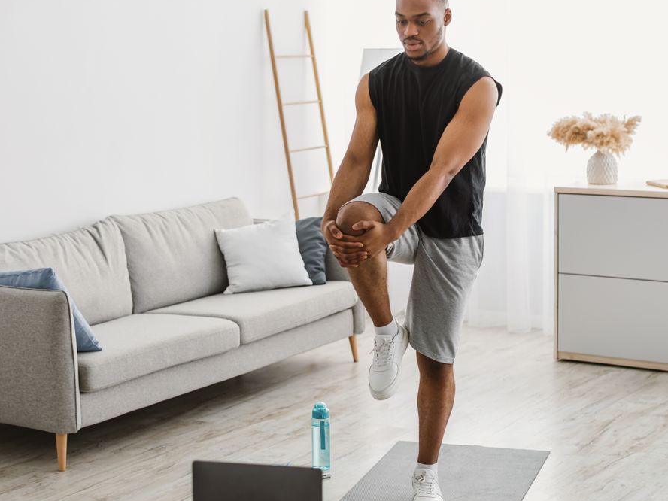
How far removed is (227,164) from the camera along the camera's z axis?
5.68 meters

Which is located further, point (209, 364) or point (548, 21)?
point (548, 21)

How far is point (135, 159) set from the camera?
5111mm

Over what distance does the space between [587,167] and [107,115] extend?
2.40 metres

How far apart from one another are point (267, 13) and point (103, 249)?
74.6 inches

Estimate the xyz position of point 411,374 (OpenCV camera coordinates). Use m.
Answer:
(0.38, 0.61, 5.11)

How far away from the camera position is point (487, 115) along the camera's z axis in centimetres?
302

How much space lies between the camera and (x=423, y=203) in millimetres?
2919

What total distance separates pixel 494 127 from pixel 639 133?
0.85 m

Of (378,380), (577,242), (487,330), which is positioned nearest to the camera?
(378,380)

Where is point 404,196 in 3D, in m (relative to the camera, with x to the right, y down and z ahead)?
(0.22, -0.17, 3.20)

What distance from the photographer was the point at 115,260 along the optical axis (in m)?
4.66

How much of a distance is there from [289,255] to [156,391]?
4.01 ft

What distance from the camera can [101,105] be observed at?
4.89 meters

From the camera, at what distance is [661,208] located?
192 inches

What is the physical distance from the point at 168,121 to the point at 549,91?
2.15 m

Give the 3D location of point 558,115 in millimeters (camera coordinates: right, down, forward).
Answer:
(1268, -763, 5850)

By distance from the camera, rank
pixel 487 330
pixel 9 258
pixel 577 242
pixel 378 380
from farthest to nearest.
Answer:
pixel 487 330 → pixel 577 242 → pixel 9 258 → pixel 378 380

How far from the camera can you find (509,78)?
592 cm

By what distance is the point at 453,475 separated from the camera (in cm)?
367

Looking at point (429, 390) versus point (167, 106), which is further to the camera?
point (167, 106)

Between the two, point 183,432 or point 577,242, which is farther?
point 577,242

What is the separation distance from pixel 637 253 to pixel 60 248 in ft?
8.76
